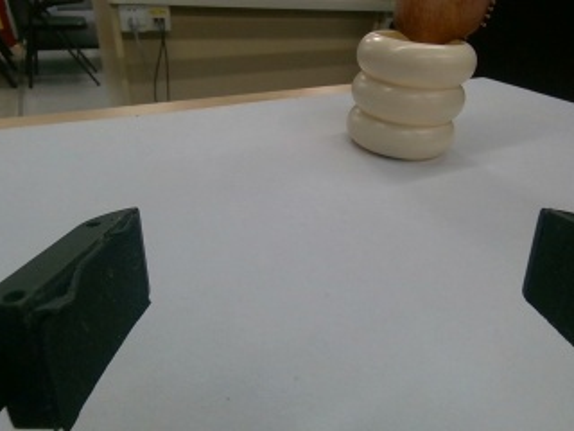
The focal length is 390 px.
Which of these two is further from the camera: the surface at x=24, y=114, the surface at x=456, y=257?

Between the surface at x=456, y=257 and the surface at x=24, y=114, the one that lies farther from the camera is the surface at x=24, y=114.

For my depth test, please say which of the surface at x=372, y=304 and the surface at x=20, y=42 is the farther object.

Looking at the surface at x=372, y=304 and the surface at x=20, y=42, the one further back is the surface at x=20, y=42.

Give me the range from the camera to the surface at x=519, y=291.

The picture puts the surface at x=519, y=291 at a depth of 21.0 cm.

